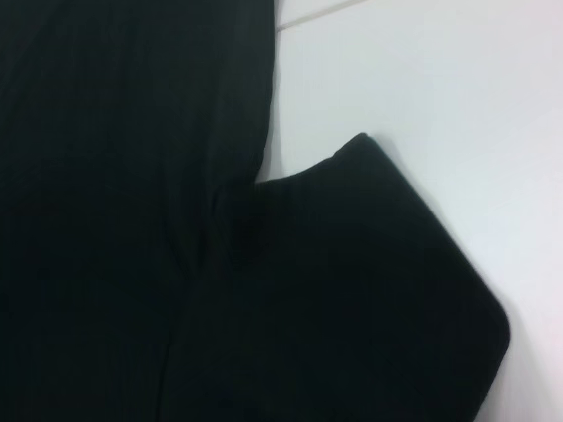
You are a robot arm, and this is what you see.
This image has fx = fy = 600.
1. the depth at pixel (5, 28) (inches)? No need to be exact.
It's roughly 19 inches from the lens.
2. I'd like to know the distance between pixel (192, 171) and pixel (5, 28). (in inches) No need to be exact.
Best guess: 10 inches.
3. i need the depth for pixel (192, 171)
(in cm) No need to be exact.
33 centimetres from the camera.
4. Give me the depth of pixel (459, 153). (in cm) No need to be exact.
It's about 27 centimetres away.
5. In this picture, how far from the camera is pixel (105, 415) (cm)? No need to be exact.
The depth is 30 centimetres.
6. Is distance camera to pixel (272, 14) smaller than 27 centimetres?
No.
